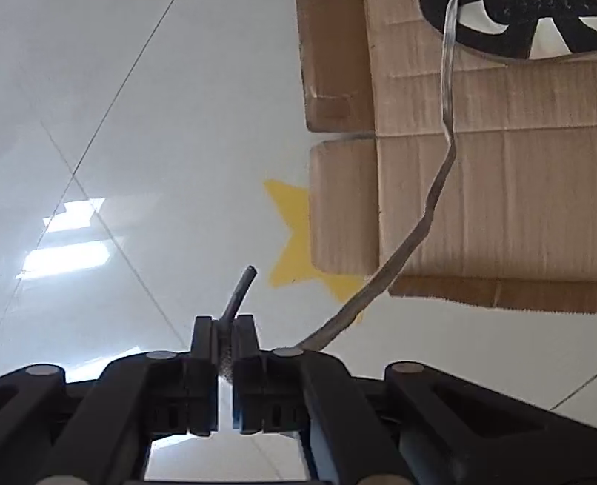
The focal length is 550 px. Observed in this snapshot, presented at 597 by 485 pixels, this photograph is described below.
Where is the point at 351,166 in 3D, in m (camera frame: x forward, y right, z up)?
(0.499, 0.049, 0.068)

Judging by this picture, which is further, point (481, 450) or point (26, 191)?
point (26, 191)

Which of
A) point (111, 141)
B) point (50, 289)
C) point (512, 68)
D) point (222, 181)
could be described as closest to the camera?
point (512, 68)

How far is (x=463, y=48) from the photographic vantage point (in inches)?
16.51

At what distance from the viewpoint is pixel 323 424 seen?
84mm

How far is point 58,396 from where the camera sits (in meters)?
0.09

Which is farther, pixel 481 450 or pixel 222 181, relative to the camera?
pixel 222 181

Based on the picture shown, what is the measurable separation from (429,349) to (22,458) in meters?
0.46

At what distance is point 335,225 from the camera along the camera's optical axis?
1.671 ft

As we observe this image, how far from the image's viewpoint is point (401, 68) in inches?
18.40

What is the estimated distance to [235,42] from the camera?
561 mm

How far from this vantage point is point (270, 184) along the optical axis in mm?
564

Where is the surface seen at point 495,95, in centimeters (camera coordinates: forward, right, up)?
(42.9, 16.8, 11.8)

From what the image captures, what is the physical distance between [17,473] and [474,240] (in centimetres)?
43.4

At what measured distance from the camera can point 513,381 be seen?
458 millimetres

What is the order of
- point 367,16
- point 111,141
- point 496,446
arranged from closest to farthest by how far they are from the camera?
point 496,446, point 367,16, point 111,141

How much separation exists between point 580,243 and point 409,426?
384mm

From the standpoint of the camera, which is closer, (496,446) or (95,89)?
(496,446)

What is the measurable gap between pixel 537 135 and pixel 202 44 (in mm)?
374

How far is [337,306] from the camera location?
1.784 ft

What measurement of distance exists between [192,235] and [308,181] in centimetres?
16.9

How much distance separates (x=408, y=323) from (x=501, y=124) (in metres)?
0.20

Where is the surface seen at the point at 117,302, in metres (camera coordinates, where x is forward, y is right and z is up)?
(0.720, -0.244, -0.084)
